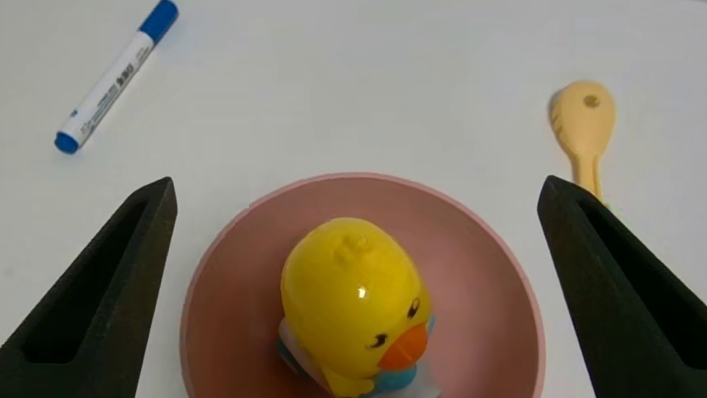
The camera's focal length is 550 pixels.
The z-distance from the camera to the point at [613, 163] is 0.39 metres.
The z-distance from the camera to the bowl at pixel [491, 318] is 0.27 metres.
The z-distance from the camera to the point at [620, 180] is 0.38 metres.
